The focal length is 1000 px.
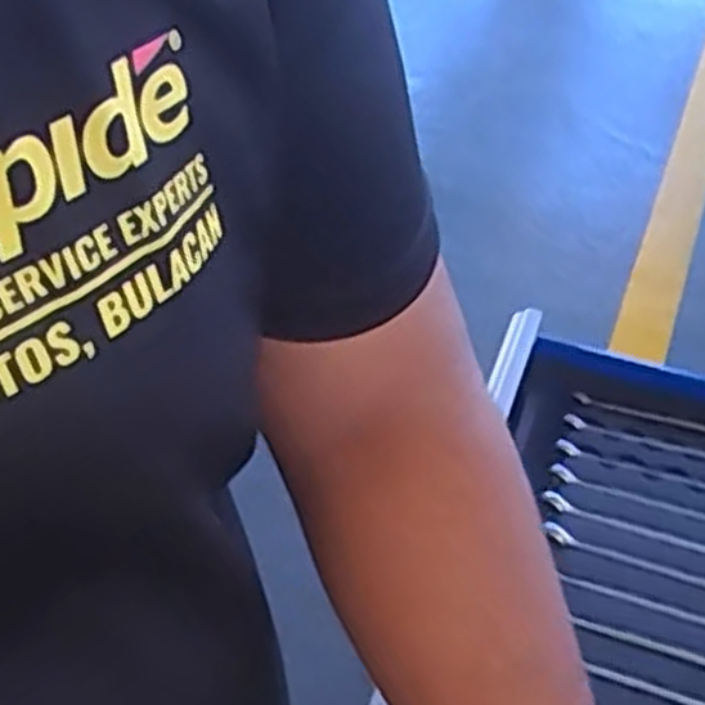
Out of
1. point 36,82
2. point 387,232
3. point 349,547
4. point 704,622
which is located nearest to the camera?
point 36,82

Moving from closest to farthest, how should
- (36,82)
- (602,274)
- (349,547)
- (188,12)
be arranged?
(36,82) → (188,12) → (349,547) → (602,274)

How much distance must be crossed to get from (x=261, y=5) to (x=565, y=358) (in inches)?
21.12

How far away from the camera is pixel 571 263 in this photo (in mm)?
2162

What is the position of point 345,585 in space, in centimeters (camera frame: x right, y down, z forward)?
(-0.3, 9.1, 39.9)

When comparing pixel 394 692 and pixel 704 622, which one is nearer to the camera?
pixel 394 692

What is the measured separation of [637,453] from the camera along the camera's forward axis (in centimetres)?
69.2

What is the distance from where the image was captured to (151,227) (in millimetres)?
216

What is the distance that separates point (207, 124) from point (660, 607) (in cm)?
49.1

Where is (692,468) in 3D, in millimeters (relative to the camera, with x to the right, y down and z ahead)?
(229, 78, 680)

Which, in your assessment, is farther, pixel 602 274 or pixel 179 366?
pixel 602 274

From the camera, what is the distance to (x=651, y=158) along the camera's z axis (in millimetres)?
2269

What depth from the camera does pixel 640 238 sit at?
2.16 meters

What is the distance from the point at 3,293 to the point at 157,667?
0.15 metres

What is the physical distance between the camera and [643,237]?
2156 millimetres

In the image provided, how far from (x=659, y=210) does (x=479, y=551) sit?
1.97 metres

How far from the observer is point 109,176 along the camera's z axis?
205 mm

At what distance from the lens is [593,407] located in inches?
28.14

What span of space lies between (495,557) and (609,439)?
35.3cm

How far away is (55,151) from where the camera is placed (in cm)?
19.7

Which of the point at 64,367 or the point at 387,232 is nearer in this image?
the point at 64,367

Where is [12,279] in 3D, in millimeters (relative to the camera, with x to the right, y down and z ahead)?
(-67, -14, 197)

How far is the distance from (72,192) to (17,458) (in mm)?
56
